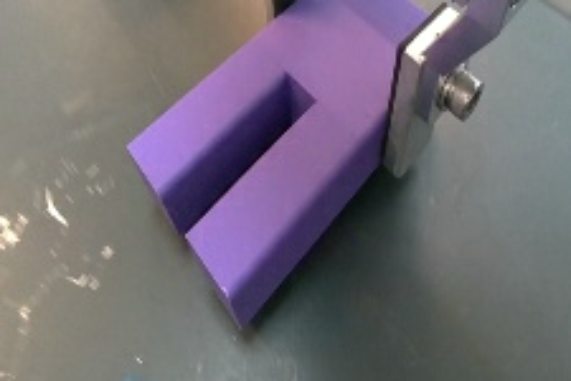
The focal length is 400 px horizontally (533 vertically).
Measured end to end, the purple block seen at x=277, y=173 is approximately 96 mm.
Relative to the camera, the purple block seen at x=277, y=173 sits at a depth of 114 mm.
